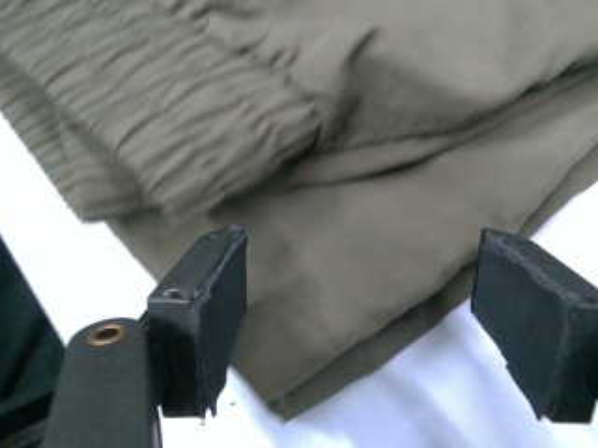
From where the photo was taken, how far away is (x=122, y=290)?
13.6cm

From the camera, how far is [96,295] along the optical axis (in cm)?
14.0

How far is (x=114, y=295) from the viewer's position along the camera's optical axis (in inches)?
5.31

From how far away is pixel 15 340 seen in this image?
212 mm

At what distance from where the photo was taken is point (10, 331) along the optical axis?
0.213m

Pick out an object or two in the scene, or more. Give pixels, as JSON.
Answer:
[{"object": "garment", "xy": [346, 280]}]

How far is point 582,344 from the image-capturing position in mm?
66

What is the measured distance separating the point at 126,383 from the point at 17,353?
198 mm

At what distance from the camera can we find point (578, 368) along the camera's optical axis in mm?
67

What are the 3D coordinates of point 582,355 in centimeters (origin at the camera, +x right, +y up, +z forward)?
(4.9, -2.3, 6.7)

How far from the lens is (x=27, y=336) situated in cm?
21.4

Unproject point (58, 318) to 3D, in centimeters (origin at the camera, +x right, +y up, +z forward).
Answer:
(-8.0, -3.1, 13.9)
